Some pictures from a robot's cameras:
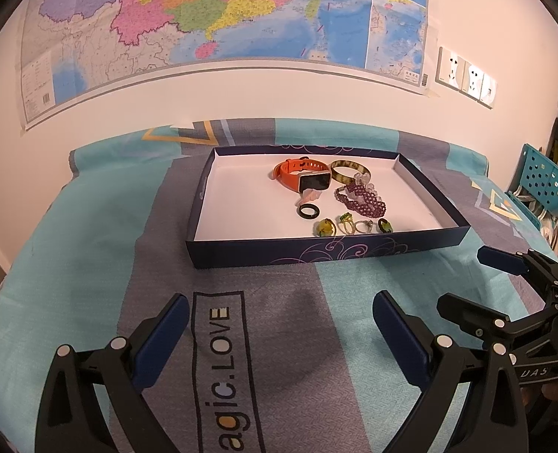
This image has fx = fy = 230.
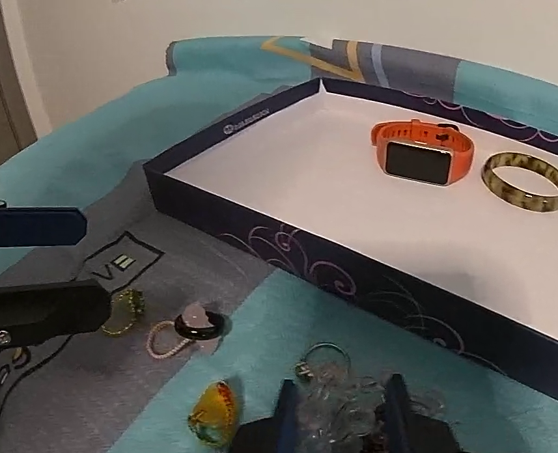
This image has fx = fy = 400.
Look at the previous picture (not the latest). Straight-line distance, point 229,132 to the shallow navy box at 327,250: 11.2 inches.
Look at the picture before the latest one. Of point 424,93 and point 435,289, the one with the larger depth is point 424,93.
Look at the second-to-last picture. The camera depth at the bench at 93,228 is 8.2 inches.
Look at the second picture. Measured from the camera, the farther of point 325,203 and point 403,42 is point 403,42.
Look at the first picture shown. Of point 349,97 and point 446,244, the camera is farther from point 349,97.
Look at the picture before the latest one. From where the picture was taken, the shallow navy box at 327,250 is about 7.3 inches away.
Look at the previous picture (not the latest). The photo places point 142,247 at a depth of 7.7 inches.
